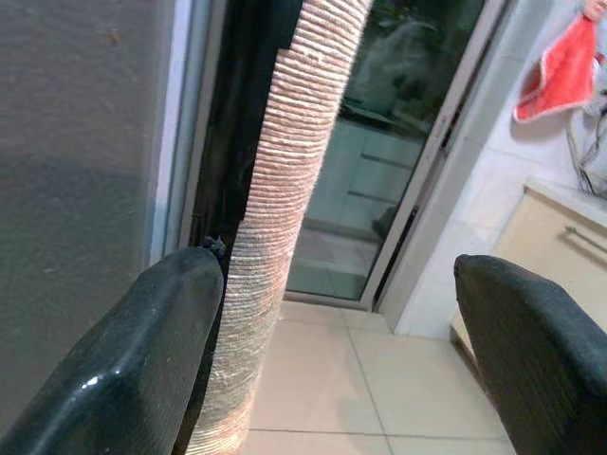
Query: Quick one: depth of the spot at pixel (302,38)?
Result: ~78 mm
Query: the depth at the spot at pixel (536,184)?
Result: ~1167 mm
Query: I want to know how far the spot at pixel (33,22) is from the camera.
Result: ~71 mm
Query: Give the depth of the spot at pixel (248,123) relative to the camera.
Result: ~85 mm
